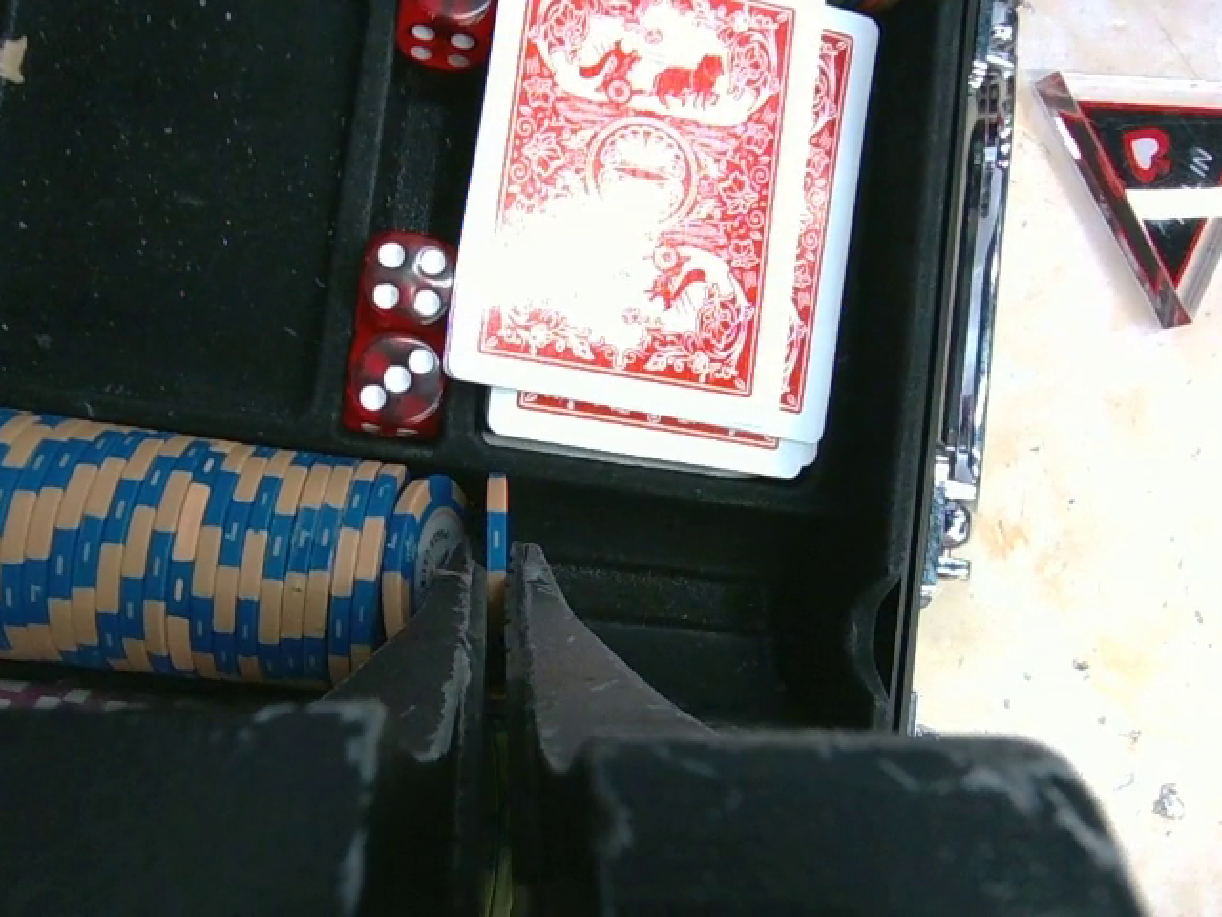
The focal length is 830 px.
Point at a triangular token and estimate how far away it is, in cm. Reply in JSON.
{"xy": [1163, 138], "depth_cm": 21.0}
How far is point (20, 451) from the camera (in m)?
0.12
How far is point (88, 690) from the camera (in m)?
0.13
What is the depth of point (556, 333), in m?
0.15
